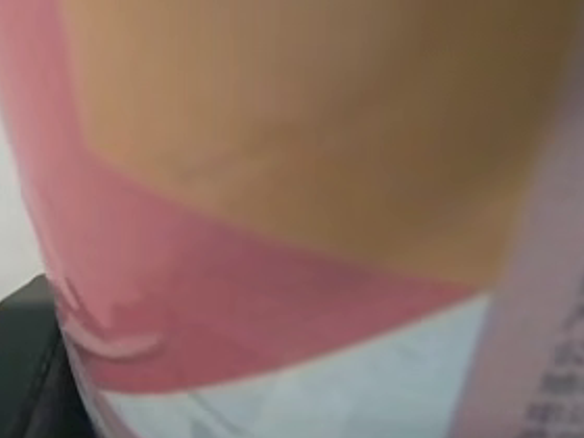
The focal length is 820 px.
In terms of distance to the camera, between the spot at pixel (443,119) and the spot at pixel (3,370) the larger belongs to the spot at pixel (3,370).
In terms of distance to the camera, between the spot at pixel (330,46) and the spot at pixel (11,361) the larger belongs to the spot at pixel (11,361).
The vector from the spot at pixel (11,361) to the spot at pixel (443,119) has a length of 4.1 cm.
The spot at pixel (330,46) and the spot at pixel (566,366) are 2.7 cm apart.
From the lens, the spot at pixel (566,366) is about 5.4 cm away.
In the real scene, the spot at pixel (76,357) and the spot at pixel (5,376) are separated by 0.6 cm, point to point.
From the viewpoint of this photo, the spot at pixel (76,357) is 6.4 cm away.
